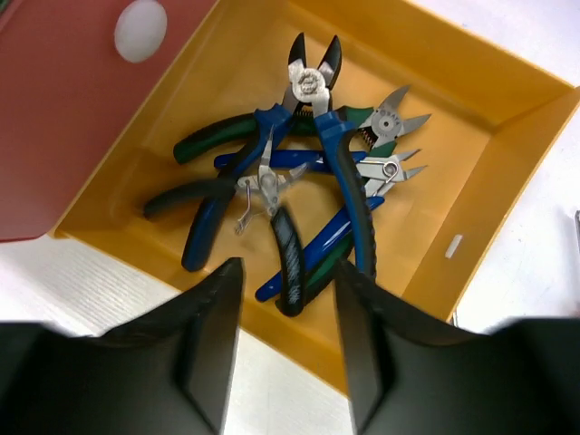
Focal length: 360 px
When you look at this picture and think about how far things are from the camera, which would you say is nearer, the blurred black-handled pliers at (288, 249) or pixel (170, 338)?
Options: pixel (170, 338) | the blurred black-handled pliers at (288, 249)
pixel (170, 338)

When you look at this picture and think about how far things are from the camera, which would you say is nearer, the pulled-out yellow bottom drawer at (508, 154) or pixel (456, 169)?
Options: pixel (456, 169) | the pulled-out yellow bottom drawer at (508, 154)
the pulled-out yellow bottom drawer at (508, 154)

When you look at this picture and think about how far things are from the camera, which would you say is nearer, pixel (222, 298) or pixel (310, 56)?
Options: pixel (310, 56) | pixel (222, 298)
pixel (222, 298)

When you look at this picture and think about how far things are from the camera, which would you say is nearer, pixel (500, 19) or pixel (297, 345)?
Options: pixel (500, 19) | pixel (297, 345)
pixel (297, 345)

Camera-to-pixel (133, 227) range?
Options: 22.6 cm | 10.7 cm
22.6 cm

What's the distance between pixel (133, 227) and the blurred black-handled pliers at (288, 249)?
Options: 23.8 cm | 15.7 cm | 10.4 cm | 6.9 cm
10.4 cm

